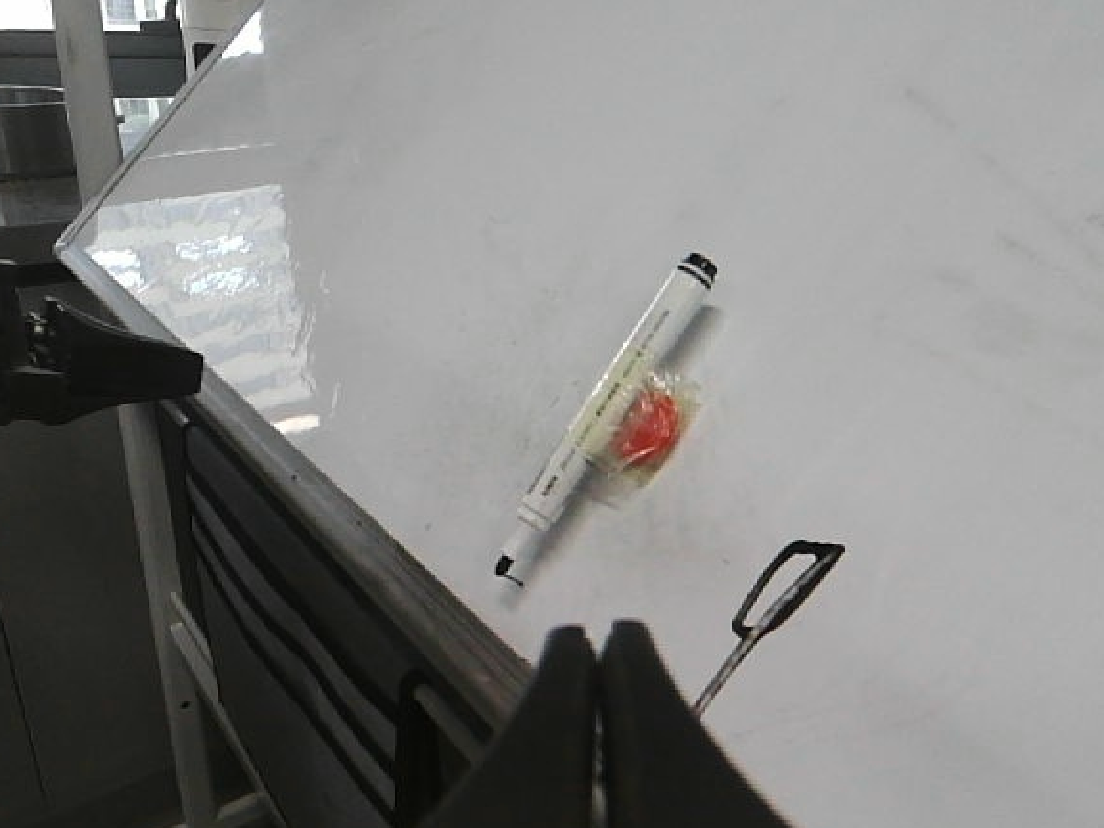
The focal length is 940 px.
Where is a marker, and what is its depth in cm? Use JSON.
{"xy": [675, 305], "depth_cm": 36.1}
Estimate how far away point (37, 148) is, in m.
1.111
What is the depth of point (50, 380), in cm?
40.7
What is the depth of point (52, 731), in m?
1.121
